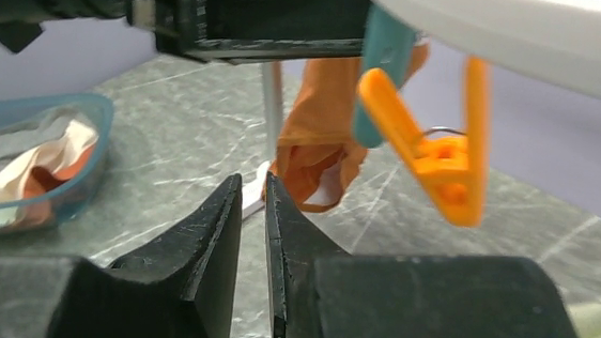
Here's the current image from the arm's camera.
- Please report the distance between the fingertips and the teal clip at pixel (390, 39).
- 6.9 centimetres
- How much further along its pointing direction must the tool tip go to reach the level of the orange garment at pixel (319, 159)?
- 12.5 centimetres
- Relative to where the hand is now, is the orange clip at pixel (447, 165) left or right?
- right
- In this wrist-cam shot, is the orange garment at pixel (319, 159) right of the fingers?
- yes
